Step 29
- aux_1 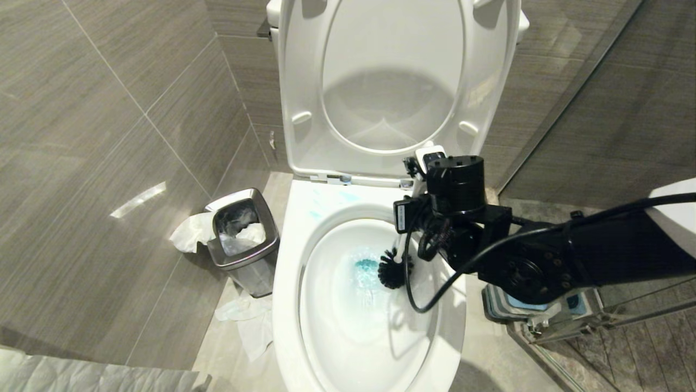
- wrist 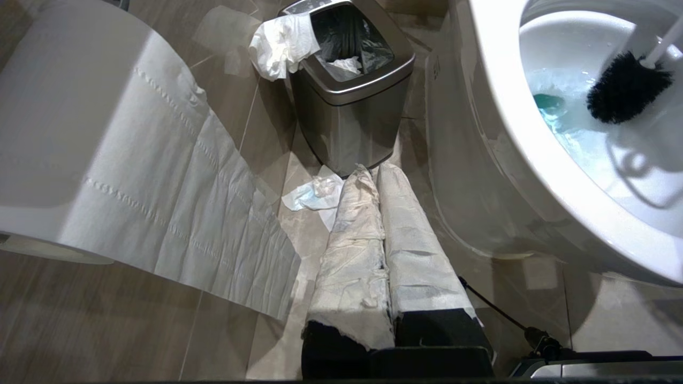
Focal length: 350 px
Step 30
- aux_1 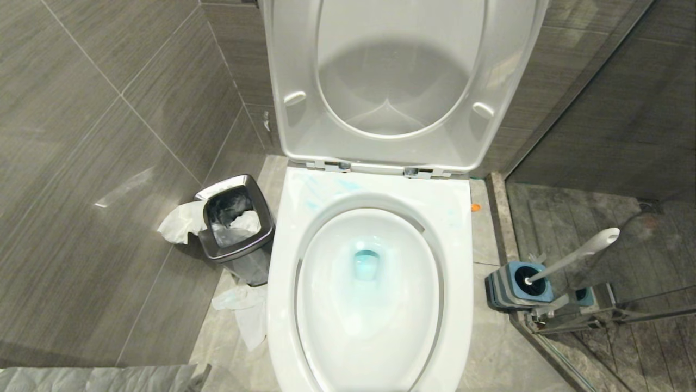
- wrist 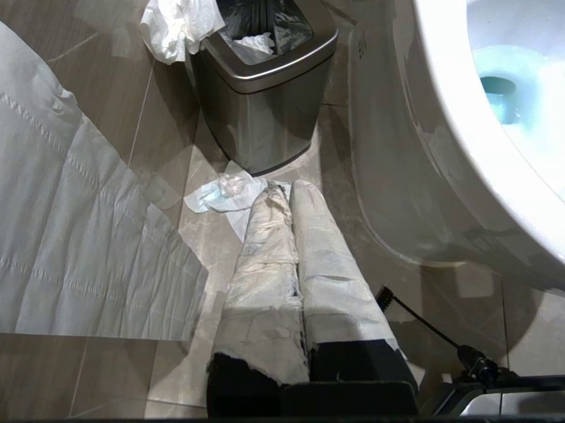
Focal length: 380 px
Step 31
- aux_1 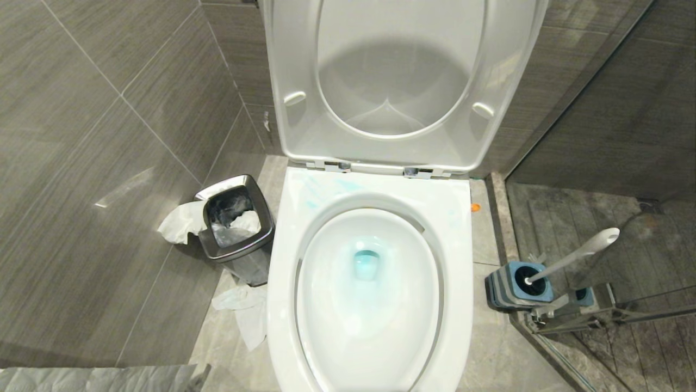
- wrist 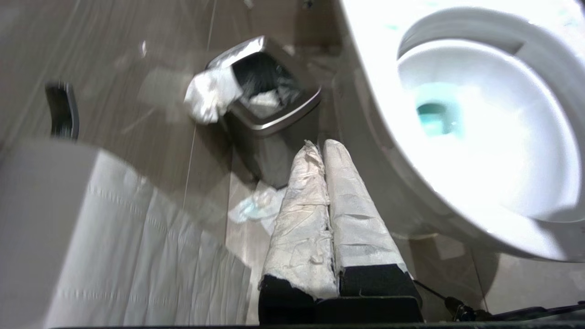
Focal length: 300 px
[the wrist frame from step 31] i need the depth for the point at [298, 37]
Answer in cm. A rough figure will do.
106 centimeters.
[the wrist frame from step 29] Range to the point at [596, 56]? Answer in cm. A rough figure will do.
55 centimeters.
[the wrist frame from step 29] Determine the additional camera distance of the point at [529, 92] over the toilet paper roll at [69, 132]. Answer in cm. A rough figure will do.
26 centimeters.
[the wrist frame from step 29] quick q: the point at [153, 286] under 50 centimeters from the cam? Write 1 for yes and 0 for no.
1
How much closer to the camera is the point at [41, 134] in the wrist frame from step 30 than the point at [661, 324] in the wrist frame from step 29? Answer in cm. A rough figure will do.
53 centimeters.
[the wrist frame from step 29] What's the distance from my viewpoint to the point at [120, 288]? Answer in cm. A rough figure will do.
29 centimeters.
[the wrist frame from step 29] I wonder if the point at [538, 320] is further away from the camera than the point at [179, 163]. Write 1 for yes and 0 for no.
1
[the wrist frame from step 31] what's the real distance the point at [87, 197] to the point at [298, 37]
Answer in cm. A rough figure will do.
103 centimeters.
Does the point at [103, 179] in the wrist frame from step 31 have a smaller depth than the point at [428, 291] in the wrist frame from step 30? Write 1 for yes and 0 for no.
1
